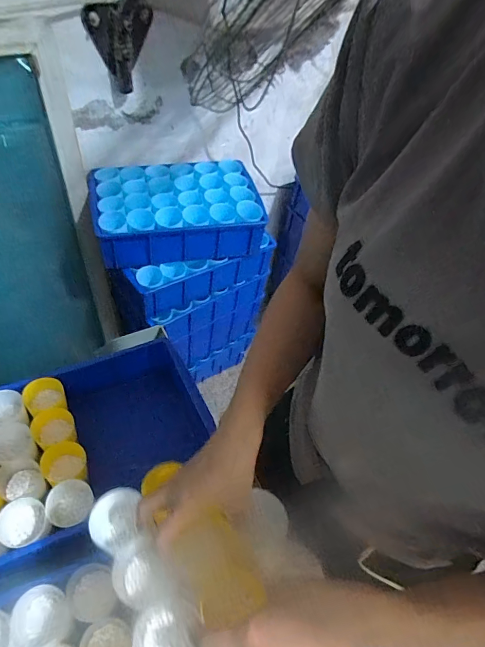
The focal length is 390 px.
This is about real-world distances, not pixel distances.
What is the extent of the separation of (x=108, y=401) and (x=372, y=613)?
1.756ft

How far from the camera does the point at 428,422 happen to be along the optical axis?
0.764ft

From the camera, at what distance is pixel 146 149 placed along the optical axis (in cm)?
103.5

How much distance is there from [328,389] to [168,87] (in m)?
0.936

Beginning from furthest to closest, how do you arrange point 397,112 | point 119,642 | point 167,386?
point 167,386, point 119,642, point 397,112

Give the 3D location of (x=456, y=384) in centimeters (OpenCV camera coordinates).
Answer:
(11.2, 3.4, 21.9)

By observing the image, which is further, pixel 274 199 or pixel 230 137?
pixel 274 199

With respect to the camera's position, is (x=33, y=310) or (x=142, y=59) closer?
(x=142, y=59)

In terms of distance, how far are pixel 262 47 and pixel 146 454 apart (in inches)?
36.45

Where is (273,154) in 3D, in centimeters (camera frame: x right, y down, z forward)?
(8.4, -50.5, 126.5)

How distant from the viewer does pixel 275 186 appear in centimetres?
135.5

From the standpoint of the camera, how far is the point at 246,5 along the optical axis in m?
0.763

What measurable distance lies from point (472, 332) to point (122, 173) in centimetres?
92.0

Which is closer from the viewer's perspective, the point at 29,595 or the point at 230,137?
the point at 29,595

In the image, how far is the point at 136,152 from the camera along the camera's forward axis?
1.019m

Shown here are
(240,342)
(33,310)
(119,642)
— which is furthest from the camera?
(240,342)

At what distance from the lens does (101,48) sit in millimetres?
838

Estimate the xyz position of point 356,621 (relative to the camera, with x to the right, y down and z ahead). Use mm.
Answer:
(83, 218, 277)

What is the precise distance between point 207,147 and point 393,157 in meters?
0.962

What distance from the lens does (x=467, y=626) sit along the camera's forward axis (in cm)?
27.4

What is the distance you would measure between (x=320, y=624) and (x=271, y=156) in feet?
4.020

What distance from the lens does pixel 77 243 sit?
1003 mm

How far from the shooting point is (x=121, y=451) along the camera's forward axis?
66.1 centimetres
